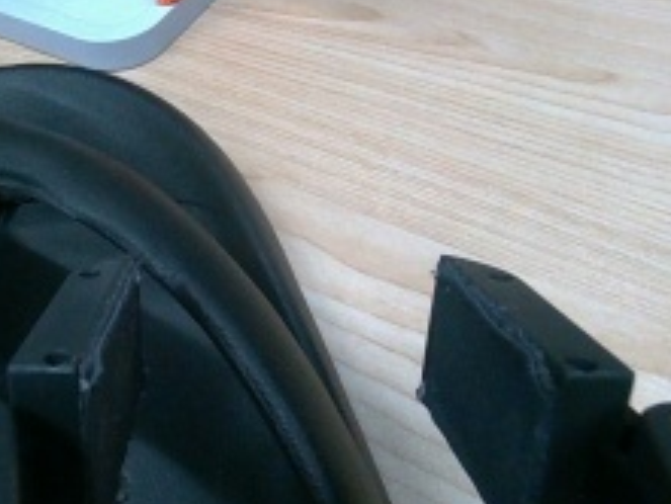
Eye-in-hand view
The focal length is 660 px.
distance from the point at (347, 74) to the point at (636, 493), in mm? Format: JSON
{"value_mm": 190}
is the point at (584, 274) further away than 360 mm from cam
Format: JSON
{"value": false}
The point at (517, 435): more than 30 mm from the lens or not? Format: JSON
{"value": true}
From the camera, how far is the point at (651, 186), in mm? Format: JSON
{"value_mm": 216}
